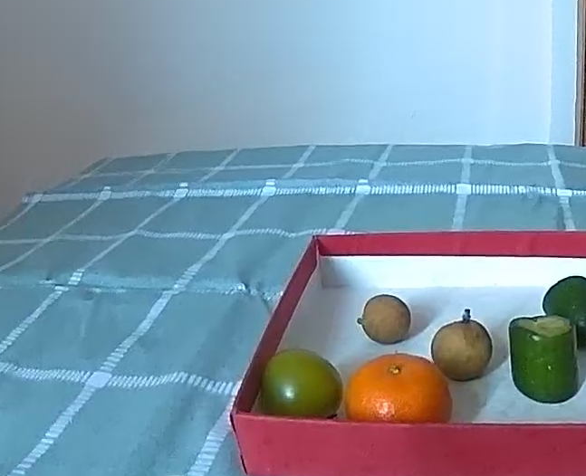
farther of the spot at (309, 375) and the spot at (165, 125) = spot at (165, 125)
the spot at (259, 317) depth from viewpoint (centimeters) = 40
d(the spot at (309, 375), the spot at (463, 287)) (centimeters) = 16
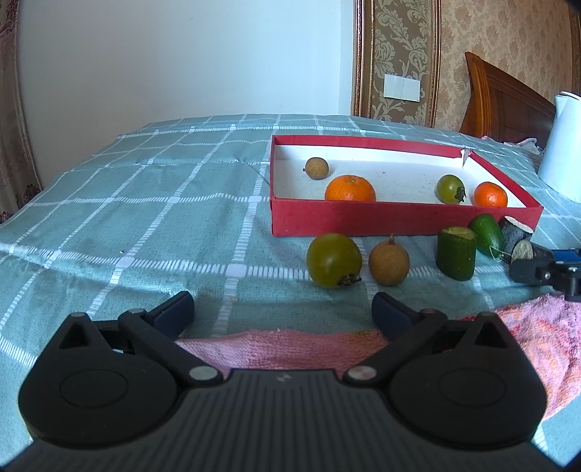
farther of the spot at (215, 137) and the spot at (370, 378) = spot at (215, 137)
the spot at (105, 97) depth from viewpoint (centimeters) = 70
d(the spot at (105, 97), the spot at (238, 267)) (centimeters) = 92
